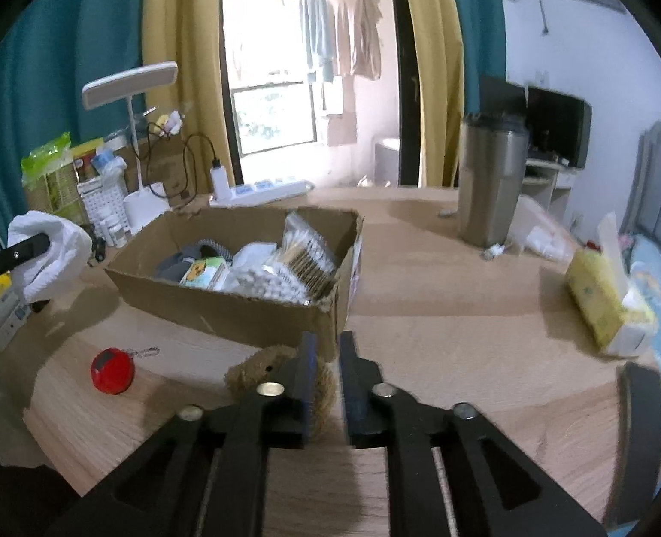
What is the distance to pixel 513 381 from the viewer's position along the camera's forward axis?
15.5 cm

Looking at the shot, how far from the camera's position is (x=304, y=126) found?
7.261ft

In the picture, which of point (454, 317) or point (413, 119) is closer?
point (454, 317)

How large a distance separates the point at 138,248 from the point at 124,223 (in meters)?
0.262

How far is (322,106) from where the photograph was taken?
214.9 cm

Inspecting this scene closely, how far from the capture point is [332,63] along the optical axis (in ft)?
3.965

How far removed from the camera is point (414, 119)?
41.54 inches

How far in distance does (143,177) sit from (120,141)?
0.788 feet

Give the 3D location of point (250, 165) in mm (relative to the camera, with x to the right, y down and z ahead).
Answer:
(-729, -940, 2224)

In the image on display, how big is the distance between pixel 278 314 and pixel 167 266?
194 millimetres

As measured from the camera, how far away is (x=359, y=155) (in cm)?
248.6

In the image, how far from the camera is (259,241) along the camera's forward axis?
28.8 centimetres

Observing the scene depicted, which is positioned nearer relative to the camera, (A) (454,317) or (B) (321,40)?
(A) (454,317)

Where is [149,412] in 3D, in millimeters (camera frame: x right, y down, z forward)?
(-144, 115, 151)

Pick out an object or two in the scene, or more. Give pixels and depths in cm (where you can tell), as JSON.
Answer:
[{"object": "box", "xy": [226, 306], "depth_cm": 17.2}, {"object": "red round soft toy", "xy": [113, 370], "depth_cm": 15.4}, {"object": "steel tumbler", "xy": [488, 181], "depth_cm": 25.3}, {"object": "wooden table", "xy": [458, 332], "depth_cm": 20.3}, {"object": "yellow tissue pack", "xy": [604, 297]}, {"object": "brown plush toy", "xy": [261, 370]}]

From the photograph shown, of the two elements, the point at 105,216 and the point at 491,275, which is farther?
the point at 105,216

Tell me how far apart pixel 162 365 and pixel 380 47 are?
69.97 inches

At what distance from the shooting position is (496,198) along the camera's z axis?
0.258 m
